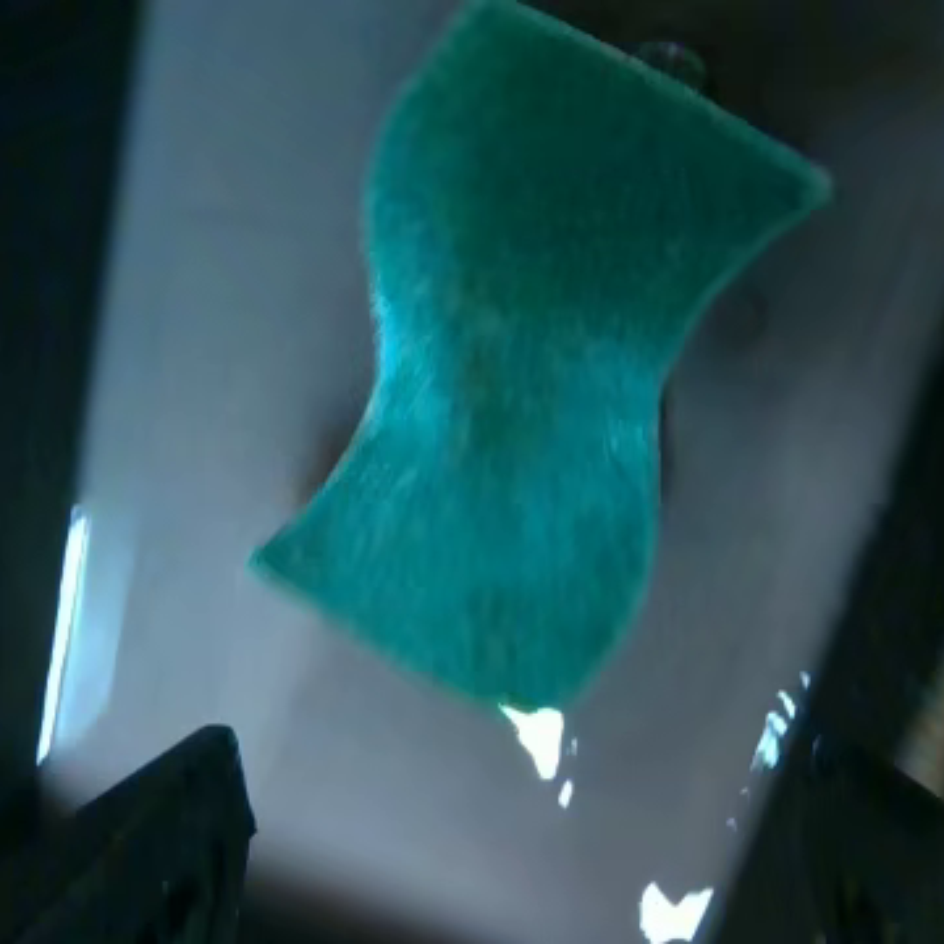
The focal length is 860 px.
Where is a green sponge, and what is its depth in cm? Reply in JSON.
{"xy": [578, 195], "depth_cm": 14.0}
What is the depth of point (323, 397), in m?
0.186
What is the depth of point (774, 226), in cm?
14.1
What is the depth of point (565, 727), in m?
0.197
